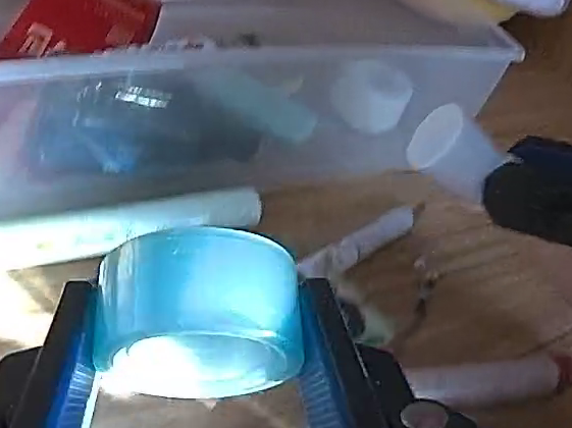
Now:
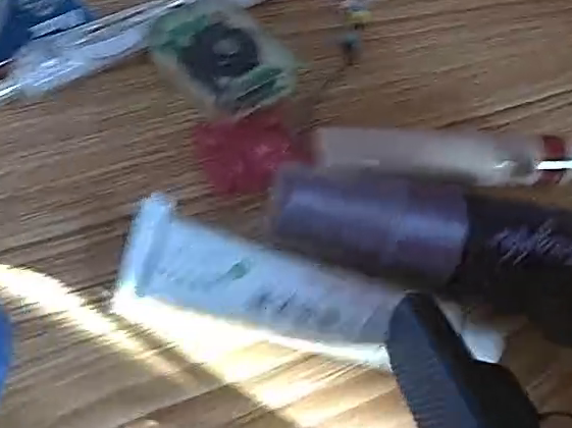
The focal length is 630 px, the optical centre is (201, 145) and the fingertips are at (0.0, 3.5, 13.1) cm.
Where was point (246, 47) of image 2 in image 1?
[354, 316]
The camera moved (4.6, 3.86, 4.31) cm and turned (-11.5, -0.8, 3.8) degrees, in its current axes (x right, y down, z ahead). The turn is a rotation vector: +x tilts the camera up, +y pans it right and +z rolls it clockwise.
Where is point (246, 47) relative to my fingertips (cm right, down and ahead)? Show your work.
Same point in image 1: (354, 316)
Lens distortion: small
Without the rotation = (354, 316) rotated by (11.5, 0.8, -3.8) degrees = (365, 176)
Disparity in y = 176 - 47 = 129 px
Pixels from centre = 176 - 145 = 31 px
Depth = (focal length · move down - pixels from centre · move ahead) / disparity = (630 · 3.86 - 31 · 4.31) / 129 = (2431.8 - 133.61) / 129 = 2298.19 / 129 = 17.8 cm
Right of the camera = (x - centre x) · depth / focal length = (246 - 201) · 17.8 / 630 = 1.3 cm
Down from the camera = (y - centre y) · depth / focal length = (47 - 145) · 17.8 / 630 = -2.8 cm
Offset = (right, down, depth) - fingertips = (1.3, -2.8, 17.8) - (0.0, 3.5, 13.1) = (1.3, -6.3, 4.7) cm
Between the fingers? no
